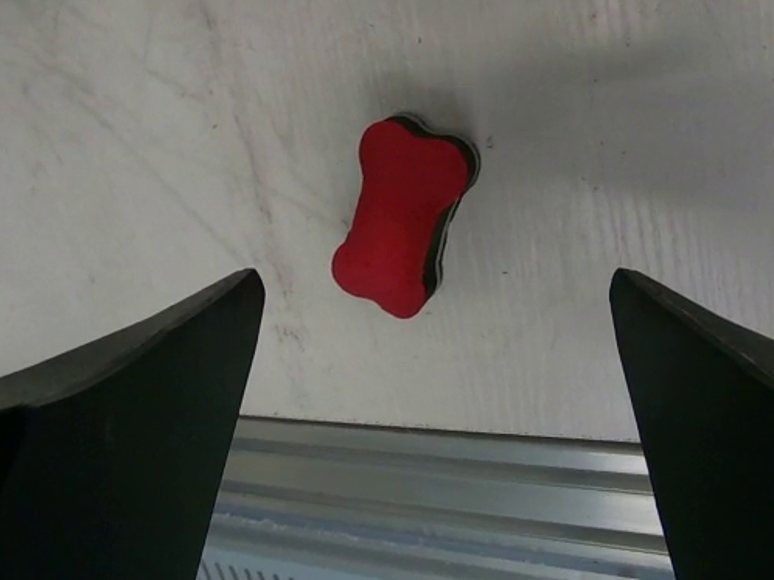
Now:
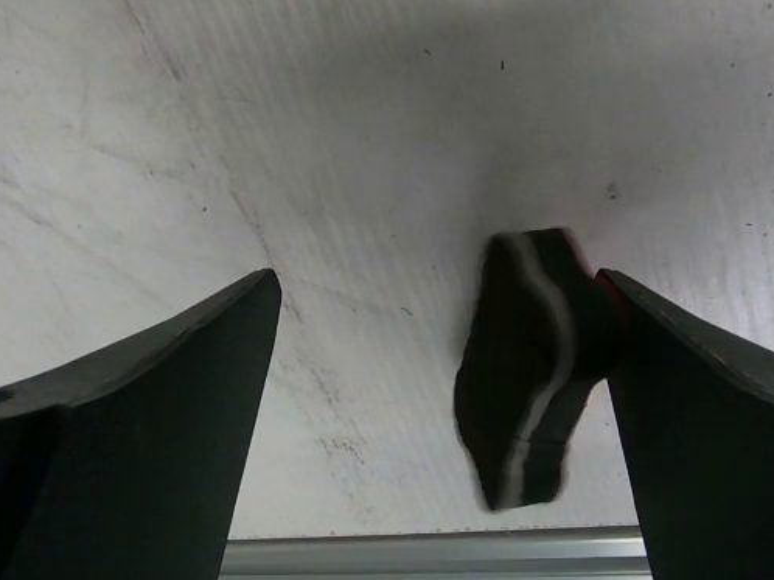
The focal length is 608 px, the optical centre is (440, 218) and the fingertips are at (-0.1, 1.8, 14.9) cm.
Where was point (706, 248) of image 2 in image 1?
[554, 194]
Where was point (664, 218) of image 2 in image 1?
[524, 167]
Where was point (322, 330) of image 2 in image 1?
[284, 232]
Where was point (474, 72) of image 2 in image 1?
[401, 42]
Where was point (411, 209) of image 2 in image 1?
[353, 141]
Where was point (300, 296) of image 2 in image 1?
[272, 201]
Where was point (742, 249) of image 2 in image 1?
[579, 199]
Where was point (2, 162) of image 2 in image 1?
[86, 77]
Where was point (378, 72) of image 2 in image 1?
[339, 37]
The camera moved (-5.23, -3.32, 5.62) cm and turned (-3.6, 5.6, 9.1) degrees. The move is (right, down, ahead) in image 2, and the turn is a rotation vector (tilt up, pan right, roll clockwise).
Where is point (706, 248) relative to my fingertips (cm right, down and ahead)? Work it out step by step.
Match in image 1: (554, 194)
Lens distortion: small
Without the rotation = (554, 194) rotated by (3.6, -5.6, -9.1) degrees = (486, 143)
Parallax in x = 486 − 706 = -220 px
Pixels from centre = 486 − 440 = 46 px
Depth = (focal length × move right − pixels from centre × move ahead) / parallax = (608 × (-5.23) − 46 × 5.62) / (-220) = (-3179.84 − 258.52) / (-220) = -3438.36 / (-220) = 15.6 cm
Right of the camera = (x − centre x) × depth / focal length = (706 − 440) × 15.6 / 608 = 6.8 cm
Down from the camera = (y − centre y) × depth / focal length = (248 − 218) × 15.6 / 608 = 0.8 cm
From the fingertips = (right, down, depth) − fingertips = (6.8, 0.8, 15.6) − (-0.1, 1.8, 14.9) = (6.9, -1.0, 0.7) cm
Is that point where the fingertips would close? no
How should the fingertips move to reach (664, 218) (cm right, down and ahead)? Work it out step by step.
Match in image 1: (524, 167)
Lens distortion: small
Without the rotation = (524, 167) rotated by (3.6, -5.6, -9.1) degrees = (453, 121)
Parallax in x = 453 − 664 = -211 px
Pixels from centre = 453 − 440 = 13 px
Depth = (focal length × move right − pixels from centre × move ahead) / parallax = (608 × (-5.23) − 13 × 5.62) / (-211) = (-3179.84 − 73.06) / (-211) = -3252.9 / (-211) = 15.4 cm
Right of the camera = (x − centre x) × depth / focal length = (664 − 440) × 15.4 / 608 = 5.7 cm
Down from the camera = (y − centre y) × depth / focal length = (218 − 218) × 15.4 / 608 = 0.0 cm
From the fingertips = (right, down, depth) − fingertips = (5.7, 0.0, 15.4) − (-0.1, 1.8, 14.9) = (5.8, -1.8, 0.5) cm
Is that point where the fingertips would close? no
